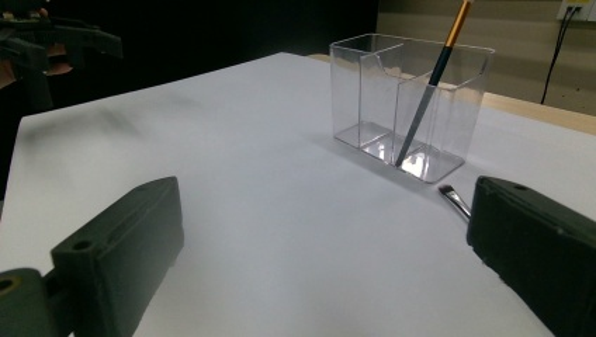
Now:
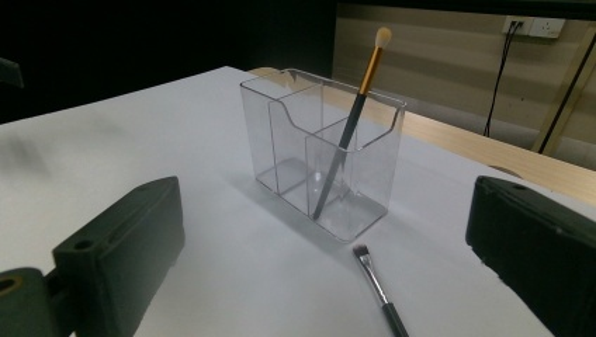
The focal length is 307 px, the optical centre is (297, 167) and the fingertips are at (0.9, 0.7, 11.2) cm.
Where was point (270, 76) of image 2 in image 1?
[356, 39]
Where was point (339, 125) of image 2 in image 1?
[425, 77]
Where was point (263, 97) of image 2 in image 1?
[355, 53]
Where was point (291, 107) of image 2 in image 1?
[383, 60]
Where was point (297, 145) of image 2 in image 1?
[387, 94]
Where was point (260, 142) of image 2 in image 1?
[345, 99]
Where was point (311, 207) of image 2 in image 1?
[394, 154]
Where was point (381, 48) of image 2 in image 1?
[469, 4]
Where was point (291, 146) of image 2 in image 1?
[380, 97]
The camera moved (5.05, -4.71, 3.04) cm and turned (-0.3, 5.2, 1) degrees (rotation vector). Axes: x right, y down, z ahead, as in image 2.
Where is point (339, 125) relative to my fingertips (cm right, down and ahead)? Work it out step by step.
In image 1: (425, 77)
Lens distortion: small
Corrected for the turn = (425, 77) rotated by (0.3, -5.2, -1) degrees = (392, 76)
Shift in x = 392 - 339 = 53 px
Pixels from centre = 392 - 297 = 95 px
Depth = (focal length * move right - pixels from centre * move ahead) / shift = (307 * 5.05 - 95 * 3.04) / 53 = (1550.35 - 288.8) / 53 = 1261.55 / 53 = 23.8 cm
Right of the camera = (x - centre x) * depth / focal length = (339 - 297) * 23.8 / 307 = 3.3 cm
Down from the camera = (y - centre y) * depth / focal length = (125 - 167) * 23.8 / 307 = -3.3 cm
From the fingertips = (right, down, depth) - fingertips = (3.3, -3.3, 23.8) - (0.9, 0.7, 11.2) = (2.4, -4.0, 12.6) cm
Between the fingers? no
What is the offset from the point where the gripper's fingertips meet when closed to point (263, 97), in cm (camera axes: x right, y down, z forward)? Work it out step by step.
In image 1: (355, 53)
Lens distortion: small
Corrected for the turn = (355, 53) rotated by (0.3, -5.2, -1) degrees = (325, 52)
Shift in x = 325 - 263 = 62 px
Pixels from centre = 325 - 297 = 28 px
Depth = (focal length * move right - pixels from centre * move ahead) / shift = (307 * 5.05 - 28 * 3.04) / 62 = (1550.35 - 85.12) / 62 = 1465.23 / 62 = 23.6 cm
Right of the camera = (x - centre x) * depth / focal length = (263 - 297) * 23.6 / 307 = -2.6 cm
Down from the camera = (y - centre y) * depth / focal length = (97 - 167) * 23.6 / 307 = -5.4 cm
From the fingertips = (right, down, depth) - fingertips = (-2.6, -5.4, 23.6) - (0.9, 0.7, 11.2) = (-3.5, -6.1, 12.4) cm
Between the fingers? no
